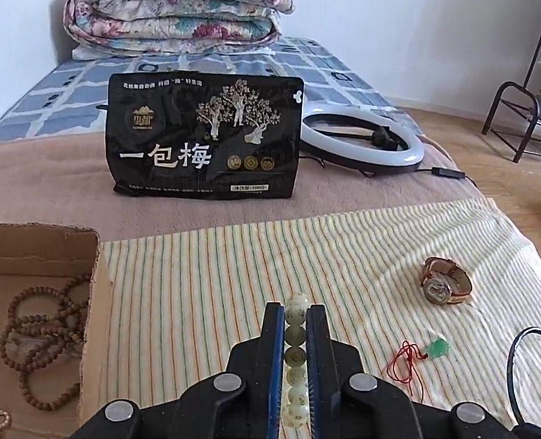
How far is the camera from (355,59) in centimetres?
162.4

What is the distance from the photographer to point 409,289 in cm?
34.4

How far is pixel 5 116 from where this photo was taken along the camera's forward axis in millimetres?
627

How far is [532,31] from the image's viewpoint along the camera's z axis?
152.1 cm

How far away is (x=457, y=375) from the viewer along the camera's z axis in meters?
0.266

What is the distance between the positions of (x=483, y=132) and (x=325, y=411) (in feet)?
7.164

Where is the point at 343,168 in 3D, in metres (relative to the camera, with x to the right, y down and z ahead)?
(0.113, -0.079, 0.526)

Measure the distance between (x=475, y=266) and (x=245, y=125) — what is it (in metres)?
0.332

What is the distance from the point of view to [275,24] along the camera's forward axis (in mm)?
1030

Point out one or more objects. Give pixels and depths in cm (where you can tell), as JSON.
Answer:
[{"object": "pale bead bracelet", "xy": [295, 361]}, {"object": "folded quilt", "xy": [173, 11], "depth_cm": 93.3}, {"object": "black snack bag", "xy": [207, 141], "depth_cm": 40.4}, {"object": "ring light", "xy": [365, 141]}]

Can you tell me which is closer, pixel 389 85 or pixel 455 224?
pixel 455 224

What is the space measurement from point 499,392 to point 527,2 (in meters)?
2.342

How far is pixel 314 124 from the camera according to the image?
2.052 ft

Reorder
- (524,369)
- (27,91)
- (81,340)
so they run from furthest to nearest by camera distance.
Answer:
(27,91) > (524,369) > (81,340)

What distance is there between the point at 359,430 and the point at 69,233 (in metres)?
0.288

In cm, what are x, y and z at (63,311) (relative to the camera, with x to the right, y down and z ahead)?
(-18.0, 7.8, 25.6)

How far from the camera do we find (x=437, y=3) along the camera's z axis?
143.5 cm

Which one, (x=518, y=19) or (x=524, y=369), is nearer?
(x=524, y=369)
